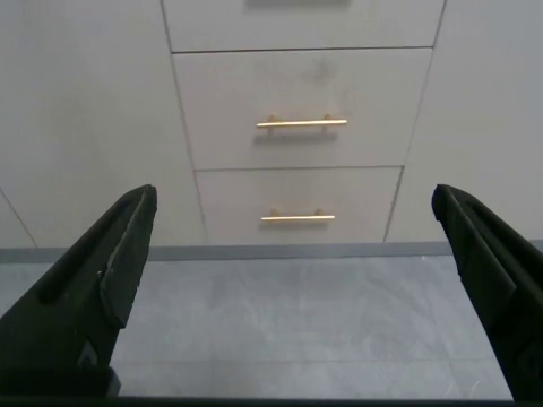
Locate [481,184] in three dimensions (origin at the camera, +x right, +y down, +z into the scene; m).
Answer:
(0.431, -0.038, 0.759)

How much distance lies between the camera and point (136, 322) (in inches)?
31.41

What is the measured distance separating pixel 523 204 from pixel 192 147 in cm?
70.5

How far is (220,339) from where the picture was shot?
0.758m

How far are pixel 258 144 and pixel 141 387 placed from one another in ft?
1.663

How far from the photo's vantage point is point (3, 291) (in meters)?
0.864

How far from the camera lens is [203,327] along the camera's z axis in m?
0.780

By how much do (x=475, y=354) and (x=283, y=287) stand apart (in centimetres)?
41.4

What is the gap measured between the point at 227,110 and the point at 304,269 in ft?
1.421

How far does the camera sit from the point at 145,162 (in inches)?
27.23

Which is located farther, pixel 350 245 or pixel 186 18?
pixel 350 245

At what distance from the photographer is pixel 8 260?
0.931 m

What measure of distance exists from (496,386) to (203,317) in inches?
23.29

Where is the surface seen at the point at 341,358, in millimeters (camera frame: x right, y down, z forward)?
(138, 310, 734)

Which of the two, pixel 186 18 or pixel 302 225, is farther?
pixel 302 225

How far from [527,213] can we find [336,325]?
0.491 metres

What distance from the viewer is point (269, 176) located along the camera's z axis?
0.721 meters

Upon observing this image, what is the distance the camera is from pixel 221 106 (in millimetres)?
621

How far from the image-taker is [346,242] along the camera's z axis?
0.872 meters

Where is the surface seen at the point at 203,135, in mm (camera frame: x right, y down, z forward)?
(-122, -121, 656)
